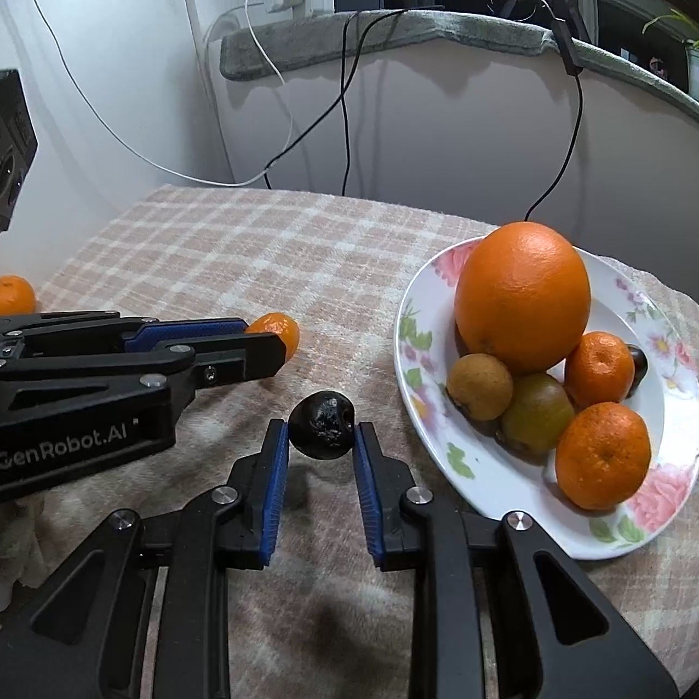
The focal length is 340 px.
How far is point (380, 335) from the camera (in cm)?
18.0
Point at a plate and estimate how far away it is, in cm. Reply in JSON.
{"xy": [494, 470], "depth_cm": 10.4}
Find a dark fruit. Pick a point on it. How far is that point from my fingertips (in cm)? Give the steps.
Where the fingertips would meet: pixel (319, 439), depth ≈ 12.9 cm
Dark fruit: pixel (321, 432), depth ≈ 11.4 cm
Ahead = object depth − fingertip depth = 11.4 − 12.9 = -1.5 cm
Right of the fingertips ≈ 0.0 cm
Down from the fingertips ≈ -0.7 cm
Straight-line distance = √(ahead² + right² + down²) = √((-1.5)² + 0.0² + (-0.7)²) = 1.7 cm
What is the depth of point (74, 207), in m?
0.30
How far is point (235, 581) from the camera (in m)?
0.10
